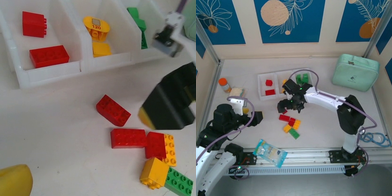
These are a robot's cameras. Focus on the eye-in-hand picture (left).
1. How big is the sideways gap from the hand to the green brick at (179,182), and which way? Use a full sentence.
The lateral move that lines the hand up with the green brick at (179,182) is 0.102 meters to the right.
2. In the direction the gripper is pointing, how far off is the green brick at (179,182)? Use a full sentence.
The gripper's remaining advance to be level with the green brick at (179,182) is 0.172 meters.
